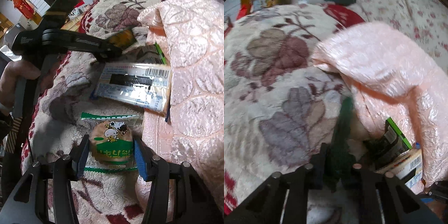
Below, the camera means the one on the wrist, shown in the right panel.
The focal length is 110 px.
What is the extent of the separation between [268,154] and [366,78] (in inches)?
6.11

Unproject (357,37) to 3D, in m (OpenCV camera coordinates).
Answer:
(0.044, -0.148, 0.168)

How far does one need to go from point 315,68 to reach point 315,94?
8.4 centimetres

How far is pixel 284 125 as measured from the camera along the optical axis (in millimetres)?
131

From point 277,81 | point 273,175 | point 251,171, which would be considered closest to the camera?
point 273,175

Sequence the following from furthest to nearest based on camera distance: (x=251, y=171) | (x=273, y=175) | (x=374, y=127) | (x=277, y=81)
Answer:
1. (x=277, y=81)
2. (x=374, y=127)
3. (x=251, y=171)
4. (x=273, y=175)

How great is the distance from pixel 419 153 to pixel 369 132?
0.288 ft

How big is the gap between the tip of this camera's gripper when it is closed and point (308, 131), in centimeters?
3.8

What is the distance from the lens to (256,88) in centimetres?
16.3

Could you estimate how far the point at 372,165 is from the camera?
0.431 feet

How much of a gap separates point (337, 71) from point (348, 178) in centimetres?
18.4

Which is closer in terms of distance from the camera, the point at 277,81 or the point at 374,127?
the point at 374,127

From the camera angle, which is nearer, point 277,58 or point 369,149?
point 369,149

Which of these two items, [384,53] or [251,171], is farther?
[384,53]

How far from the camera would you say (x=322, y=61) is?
0.686ft

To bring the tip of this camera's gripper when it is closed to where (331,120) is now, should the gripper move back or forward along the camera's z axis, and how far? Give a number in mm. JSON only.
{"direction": "forward", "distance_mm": 30}

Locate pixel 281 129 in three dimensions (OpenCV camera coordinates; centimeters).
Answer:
(-7.4, 2.2, 12.7)

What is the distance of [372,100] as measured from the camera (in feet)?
0.52

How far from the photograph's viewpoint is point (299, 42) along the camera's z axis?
0.18m

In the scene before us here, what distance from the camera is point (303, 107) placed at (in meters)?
0.15

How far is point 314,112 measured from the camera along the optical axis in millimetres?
157

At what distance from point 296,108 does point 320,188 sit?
0.383 ft

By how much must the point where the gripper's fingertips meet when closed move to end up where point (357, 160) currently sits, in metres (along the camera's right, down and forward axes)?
(0.035, 0.024, 0.004)

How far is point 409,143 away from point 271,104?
21.7 cm

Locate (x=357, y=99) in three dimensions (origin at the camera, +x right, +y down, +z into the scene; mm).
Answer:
(34, -20, 163)

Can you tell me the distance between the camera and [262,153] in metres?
0.10

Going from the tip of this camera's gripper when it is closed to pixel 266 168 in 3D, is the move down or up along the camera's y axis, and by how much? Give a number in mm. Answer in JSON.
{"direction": "down", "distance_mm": 25}
